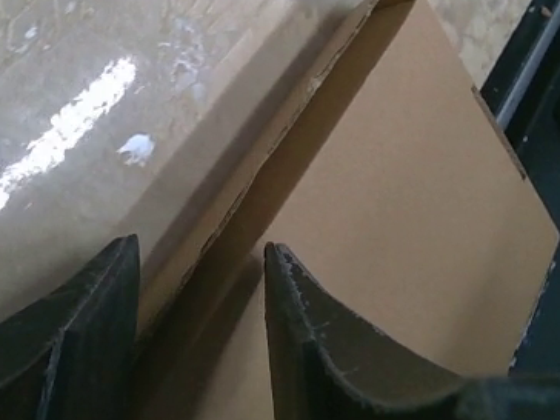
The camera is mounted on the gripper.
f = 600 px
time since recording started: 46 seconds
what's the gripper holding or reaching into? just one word box
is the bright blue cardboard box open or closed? it's brown, not blue, and open
The panel at (394, 213) and point (194, 265): which one is nearer to the camera? The nearer one is point (194, 265).
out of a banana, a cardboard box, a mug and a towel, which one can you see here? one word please box
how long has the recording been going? 46 seconds
